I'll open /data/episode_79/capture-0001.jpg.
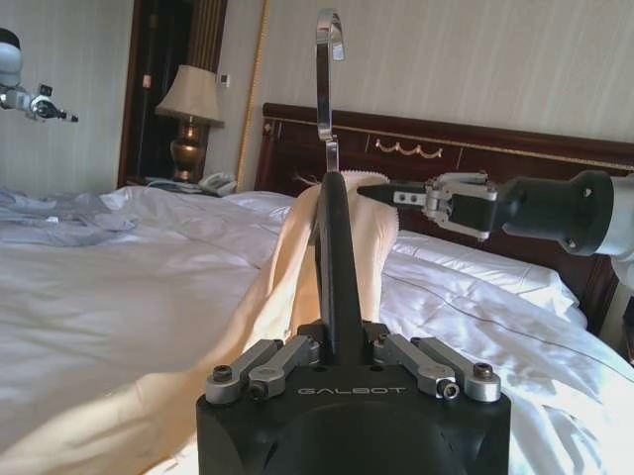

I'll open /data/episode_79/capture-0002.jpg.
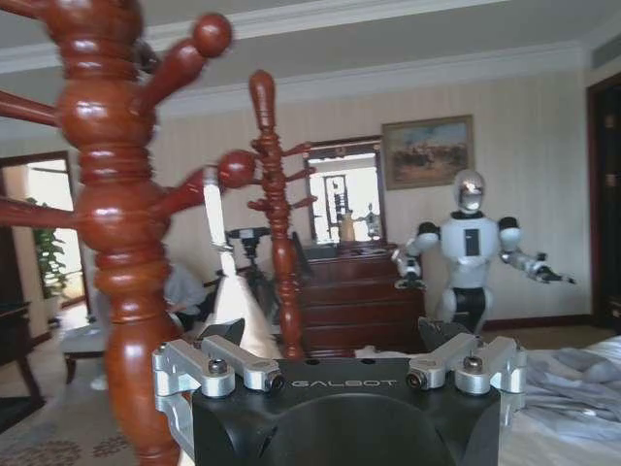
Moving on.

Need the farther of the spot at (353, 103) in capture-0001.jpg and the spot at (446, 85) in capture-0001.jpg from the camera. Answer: The spot at (353, 103) in capture-0001.jpg
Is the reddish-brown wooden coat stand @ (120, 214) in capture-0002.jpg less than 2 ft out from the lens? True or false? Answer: True
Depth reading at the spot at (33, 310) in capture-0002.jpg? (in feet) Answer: About 14.0 ft
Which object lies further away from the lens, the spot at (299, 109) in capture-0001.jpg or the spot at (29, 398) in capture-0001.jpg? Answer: The spot at (299, 109) in capture-0001.jpg
